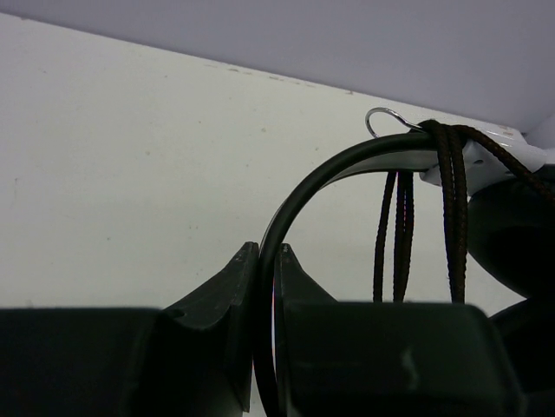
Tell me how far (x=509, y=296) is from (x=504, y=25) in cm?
47.1

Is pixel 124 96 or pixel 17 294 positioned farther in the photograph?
pixel 124 96

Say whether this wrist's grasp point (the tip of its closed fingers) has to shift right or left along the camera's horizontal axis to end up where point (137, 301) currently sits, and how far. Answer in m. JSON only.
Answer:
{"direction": "left", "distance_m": 0.135}

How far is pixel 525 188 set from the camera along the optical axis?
152 mm

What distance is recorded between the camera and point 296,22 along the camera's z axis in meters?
0.560

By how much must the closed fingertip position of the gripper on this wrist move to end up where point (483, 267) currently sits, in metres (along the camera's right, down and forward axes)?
(0.113, 0.012, 0.027)

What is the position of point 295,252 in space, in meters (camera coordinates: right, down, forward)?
(0.019, 0.048, 0.419)

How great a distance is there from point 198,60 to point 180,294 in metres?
0.421

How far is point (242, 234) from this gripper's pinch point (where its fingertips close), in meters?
0.266

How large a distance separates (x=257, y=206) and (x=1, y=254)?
0.892ft

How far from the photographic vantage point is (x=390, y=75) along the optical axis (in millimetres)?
655

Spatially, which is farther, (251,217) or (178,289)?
(251,217)

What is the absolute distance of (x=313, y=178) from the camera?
130 mm

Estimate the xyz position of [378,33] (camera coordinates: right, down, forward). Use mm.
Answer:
(173, -314, 588)

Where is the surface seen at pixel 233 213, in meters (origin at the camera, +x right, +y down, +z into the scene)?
(-0.058, 0.000, 0.425)

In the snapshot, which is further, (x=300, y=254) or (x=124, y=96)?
(x=124, y=96)

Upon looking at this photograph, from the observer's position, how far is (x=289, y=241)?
16.77 inches

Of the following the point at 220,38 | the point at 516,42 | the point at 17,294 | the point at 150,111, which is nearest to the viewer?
the point at 17,294

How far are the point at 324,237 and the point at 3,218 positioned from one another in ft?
1.168

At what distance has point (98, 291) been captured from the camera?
32.8cm

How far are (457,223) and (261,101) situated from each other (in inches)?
19.15

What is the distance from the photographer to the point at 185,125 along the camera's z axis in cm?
48.7

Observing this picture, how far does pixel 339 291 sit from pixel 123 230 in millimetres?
257

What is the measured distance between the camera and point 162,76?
53.3cm

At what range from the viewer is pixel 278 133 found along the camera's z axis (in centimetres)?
53.5

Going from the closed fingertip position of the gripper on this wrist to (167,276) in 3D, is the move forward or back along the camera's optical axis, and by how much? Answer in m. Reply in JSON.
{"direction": "forward", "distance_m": 0.206}

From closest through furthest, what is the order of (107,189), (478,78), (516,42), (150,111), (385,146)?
(385,146), (107,189), (150,111), (516,42), (478,78)
